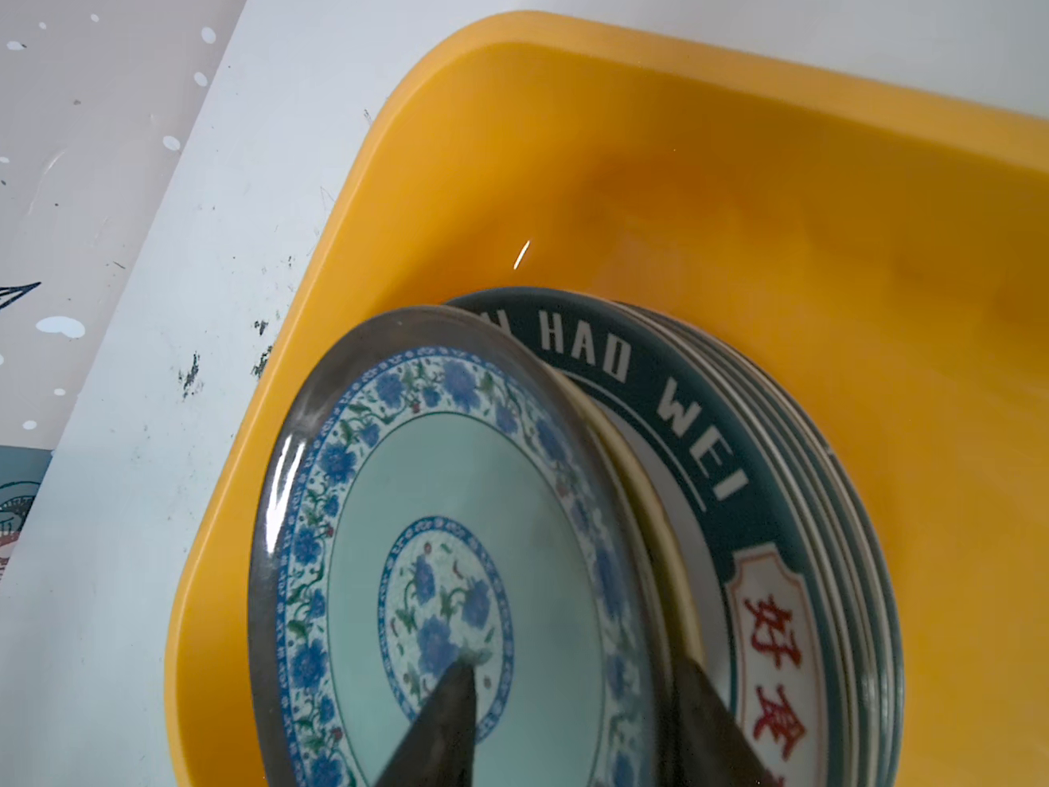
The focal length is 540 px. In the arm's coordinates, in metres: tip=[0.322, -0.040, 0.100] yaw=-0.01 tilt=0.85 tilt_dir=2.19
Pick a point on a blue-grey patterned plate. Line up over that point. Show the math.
Blue-grey patterned plate: pixel (444, 542)
Spot straight below the gripper: (599, 667)
Gap right in the image ≈ -0.048 m
Gap up in the image ≈ 0.020 m
Image right, in the arm's axes = (cos(yaw), sin(yaw)) = (cos(-0.01), sin(-0.01)) = (1.000, -0.010)
Image up, in the arm's axes = (-sin(yaw), cos(yaw)) = (0.010, 1.000)
Move = gap right × image right + gap up × image up = -0.048 × (1.000, -0.010) + 0.020 × (0.010, 1.000) = (-0.048, 0.020) m
New position = tip + move = (0.322, -0.040) + (-0.048, 0.020) = (0.274, -0.020) m
Length of the move = √((-0.048)² + 0.020²) = 0.052 m
Lined up before the move (within 0.02 m)? 0.052 ≥ 0.02, so no
